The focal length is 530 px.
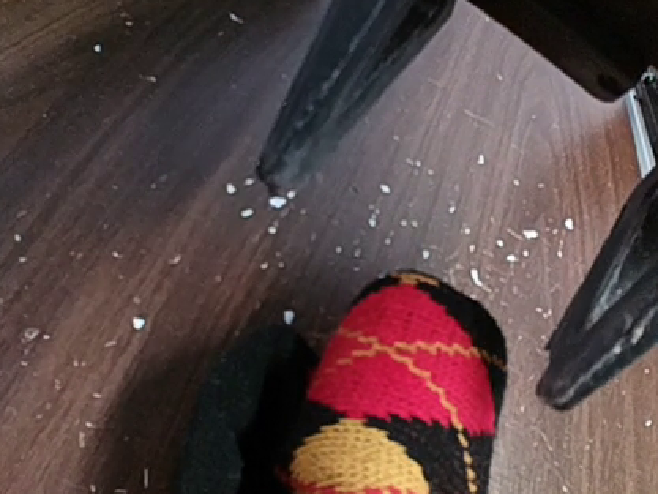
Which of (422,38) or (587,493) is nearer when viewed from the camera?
(422,38)

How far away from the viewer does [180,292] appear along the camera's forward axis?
137 millimetres

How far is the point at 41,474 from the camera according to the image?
98 millimetres

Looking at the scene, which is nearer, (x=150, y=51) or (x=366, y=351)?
(x=366, y=351)

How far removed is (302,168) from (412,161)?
118 mm

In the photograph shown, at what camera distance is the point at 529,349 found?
0.576 ft

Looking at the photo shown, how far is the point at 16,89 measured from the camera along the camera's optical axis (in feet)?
0.488

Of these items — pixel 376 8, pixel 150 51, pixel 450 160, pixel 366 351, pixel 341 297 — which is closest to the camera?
pixel 376 8

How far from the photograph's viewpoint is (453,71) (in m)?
0.263

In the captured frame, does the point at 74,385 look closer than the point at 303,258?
Yes

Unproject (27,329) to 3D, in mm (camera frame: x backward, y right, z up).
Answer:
(-115, -74, -20)

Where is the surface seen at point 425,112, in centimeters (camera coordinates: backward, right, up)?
(-23.0, 4.3, 6.0)

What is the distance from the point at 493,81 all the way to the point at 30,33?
9.14 inches

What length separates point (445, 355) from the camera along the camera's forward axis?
0.100m

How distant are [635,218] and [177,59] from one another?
0.533 ft

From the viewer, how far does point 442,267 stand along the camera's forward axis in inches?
7.10

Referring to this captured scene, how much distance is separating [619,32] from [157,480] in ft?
0.481

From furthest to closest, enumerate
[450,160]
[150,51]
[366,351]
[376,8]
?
1. [450,160]
2. [150,51]
3. [366,351]
4. [376,8]

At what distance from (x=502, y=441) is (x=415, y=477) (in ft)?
0.274

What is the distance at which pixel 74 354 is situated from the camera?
11.7cm

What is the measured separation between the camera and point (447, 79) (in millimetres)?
255

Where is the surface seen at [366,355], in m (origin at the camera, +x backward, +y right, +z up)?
(-0.100, 0.007, -0.021)

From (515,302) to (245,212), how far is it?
102 mm
